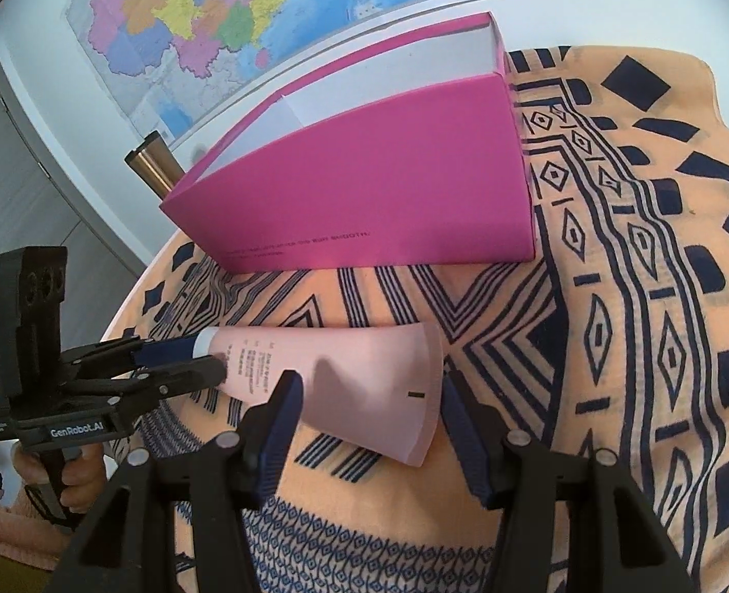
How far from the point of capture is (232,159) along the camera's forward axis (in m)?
0.307

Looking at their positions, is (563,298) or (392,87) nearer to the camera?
(563,298)

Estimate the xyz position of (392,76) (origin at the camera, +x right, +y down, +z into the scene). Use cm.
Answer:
(3.0, -24.8, 29.4)

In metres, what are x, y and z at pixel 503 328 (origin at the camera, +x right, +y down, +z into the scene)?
(0.066, 0.015, 0.141)

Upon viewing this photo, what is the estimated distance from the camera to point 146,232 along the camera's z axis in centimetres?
109.3

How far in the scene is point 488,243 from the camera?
158 mm

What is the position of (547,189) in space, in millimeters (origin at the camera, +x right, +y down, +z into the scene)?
(125, -74, 182)

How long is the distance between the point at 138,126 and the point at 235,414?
0.806 m

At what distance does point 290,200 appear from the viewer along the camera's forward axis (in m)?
0.181

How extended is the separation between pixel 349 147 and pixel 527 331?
0.119 meters

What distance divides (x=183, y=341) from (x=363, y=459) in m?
0.150

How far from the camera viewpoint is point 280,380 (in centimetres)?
10.5

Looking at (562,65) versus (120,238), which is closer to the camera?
(562,65)

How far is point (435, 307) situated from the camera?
0.168 m

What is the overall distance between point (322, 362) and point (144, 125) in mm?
816

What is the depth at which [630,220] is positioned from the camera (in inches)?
5.19

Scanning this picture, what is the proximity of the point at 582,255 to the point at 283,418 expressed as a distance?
16.0 centimetres

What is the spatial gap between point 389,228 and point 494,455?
0.446 ft

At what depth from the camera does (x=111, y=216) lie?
1.075 m

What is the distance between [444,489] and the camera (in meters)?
0.106

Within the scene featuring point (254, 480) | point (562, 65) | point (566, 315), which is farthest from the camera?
point (562, 65)

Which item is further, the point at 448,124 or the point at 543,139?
the point at 543,139

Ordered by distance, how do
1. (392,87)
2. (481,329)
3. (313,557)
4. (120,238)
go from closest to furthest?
(313,557)
(481,329)
(392,87)
(120,238)
